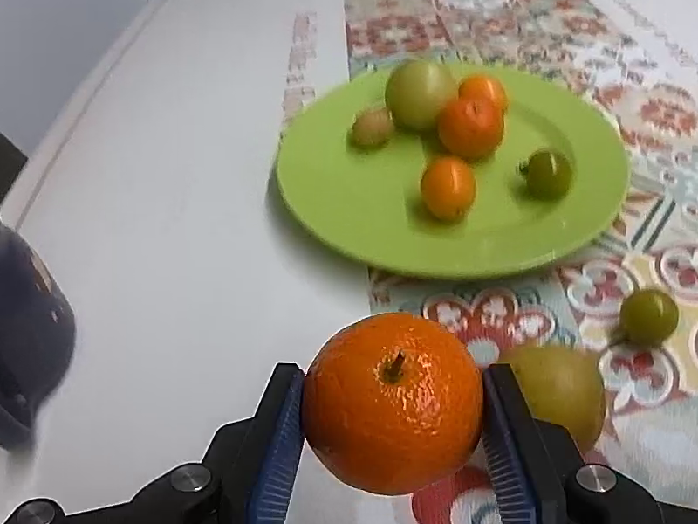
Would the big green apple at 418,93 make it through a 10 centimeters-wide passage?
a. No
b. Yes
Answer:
b.
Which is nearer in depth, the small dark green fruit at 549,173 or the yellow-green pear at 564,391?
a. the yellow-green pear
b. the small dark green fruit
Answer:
a.
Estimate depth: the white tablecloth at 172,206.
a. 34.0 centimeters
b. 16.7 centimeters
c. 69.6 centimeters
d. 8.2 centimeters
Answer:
a.
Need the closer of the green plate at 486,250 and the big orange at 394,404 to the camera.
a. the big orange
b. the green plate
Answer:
a.
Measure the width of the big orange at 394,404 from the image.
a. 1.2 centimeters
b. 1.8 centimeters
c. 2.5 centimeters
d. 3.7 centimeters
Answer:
d.
